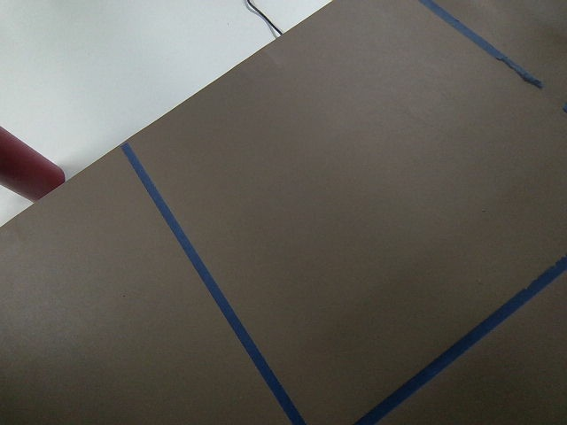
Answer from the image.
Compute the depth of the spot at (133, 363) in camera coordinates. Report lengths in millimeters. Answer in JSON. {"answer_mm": 403}
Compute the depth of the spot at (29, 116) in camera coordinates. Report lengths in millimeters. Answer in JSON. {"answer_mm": 693}
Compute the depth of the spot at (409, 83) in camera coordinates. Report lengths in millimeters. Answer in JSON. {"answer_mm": 466}
